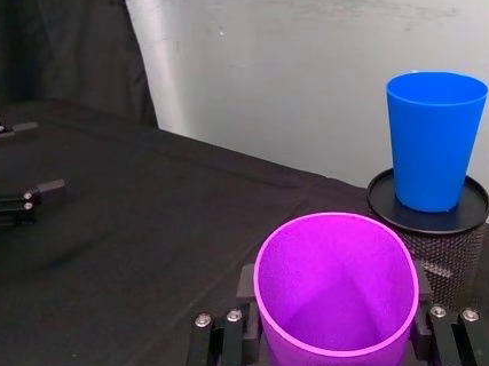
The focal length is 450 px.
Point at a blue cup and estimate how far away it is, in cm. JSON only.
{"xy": [435, 106], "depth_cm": 26.1}
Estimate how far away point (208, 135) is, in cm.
107.0
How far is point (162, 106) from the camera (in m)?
1.065
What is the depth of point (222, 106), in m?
1.003
